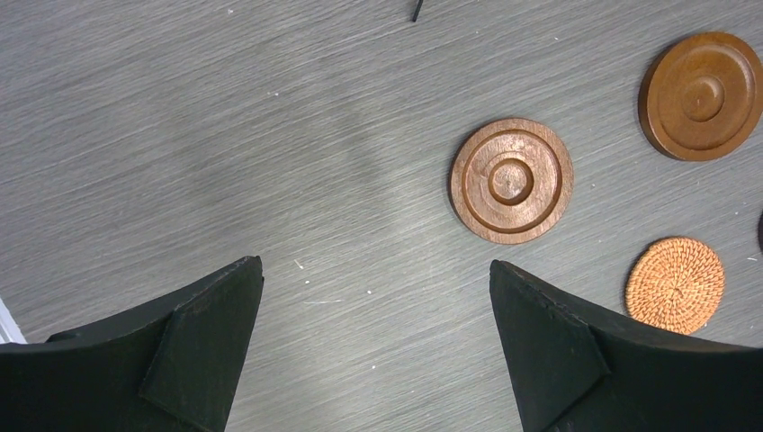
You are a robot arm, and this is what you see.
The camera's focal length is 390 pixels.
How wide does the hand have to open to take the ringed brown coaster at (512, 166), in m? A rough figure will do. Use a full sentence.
The estimated width of the ringed brown coaster at (512, 166) is 0.11 metres.

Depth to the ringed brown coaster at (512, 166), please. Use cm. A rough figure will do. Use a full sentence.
In this image, the depth of the ringed brown coaster at (512, 166) is roughly 34 centimetres.

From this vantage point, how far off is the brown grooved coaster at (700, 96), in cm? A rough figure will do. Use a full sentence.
Looking through the camera, the brown grooved coaster at (700, 96) is about 34 centimetres away.

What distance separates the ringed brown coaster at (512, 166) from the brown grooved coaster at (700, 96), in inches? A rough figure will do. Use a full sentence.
The segment joining the ringed brown coaster at (512, 166) and the brown grooved coaster at (700, 96) has a length of 7 inches.

